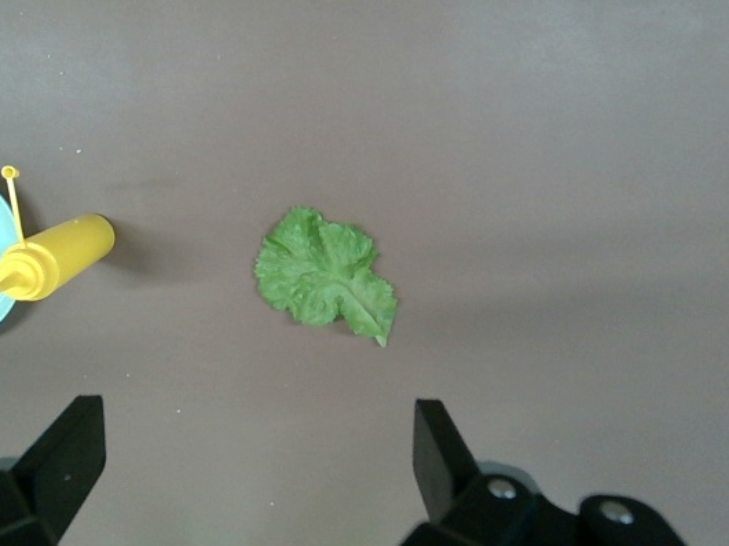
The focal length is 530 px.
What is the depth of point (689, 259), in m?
0.551
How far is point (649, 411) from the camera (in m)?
0.580
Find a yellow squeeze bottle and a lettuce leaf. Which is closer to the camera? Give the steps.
Yellow squeeze bottle: at (46, 260), depth: about 40.6 cm
Lettuce leaf: at (312, 271), depth: about 54.1 cm
Comparison: 40.6 < 54.1
Closer to the camera: yellow squeeze bottle
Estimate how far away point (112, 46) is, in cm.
51.4
